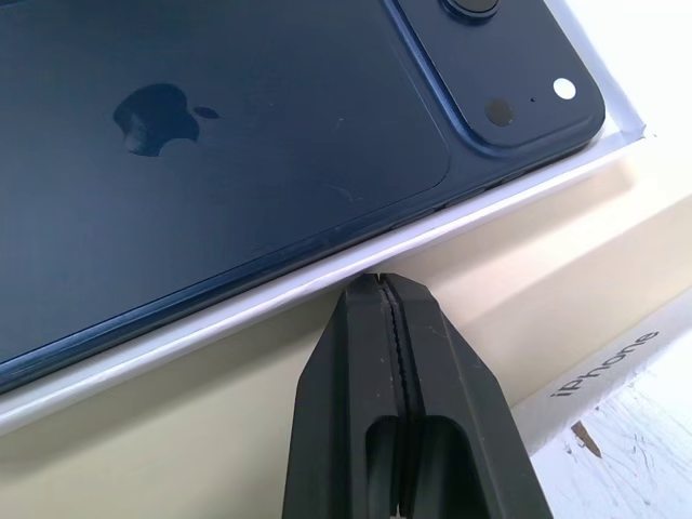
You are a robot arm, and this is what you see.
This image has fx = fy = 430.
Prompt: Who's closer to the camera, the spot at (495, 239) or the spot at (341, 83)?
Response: the spot at (341, 83)

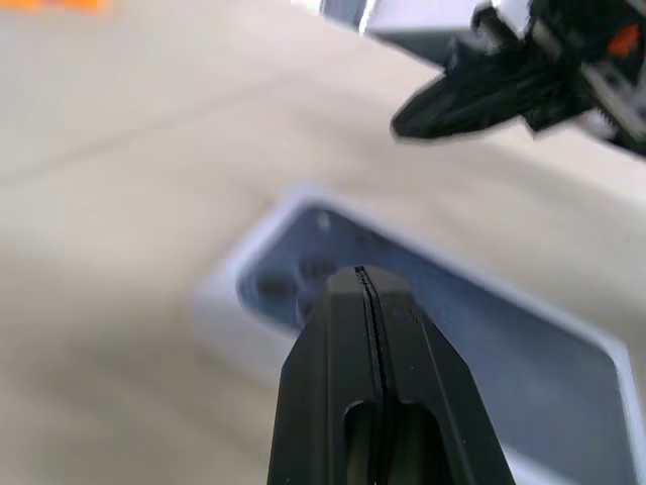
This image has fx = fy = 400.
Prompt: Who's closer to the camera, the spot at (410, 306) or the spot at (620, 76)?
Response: the spot at (410, 306)

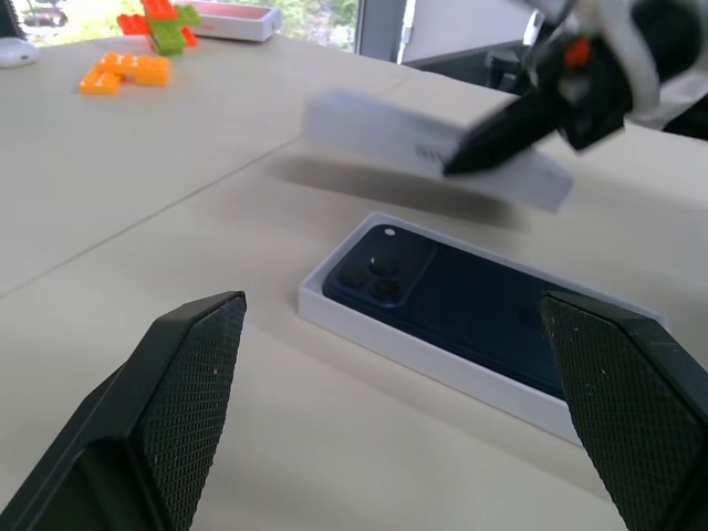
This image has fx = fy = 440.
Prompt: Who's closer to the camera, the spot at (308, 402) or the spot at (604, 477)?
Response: the spot at (604, 477)

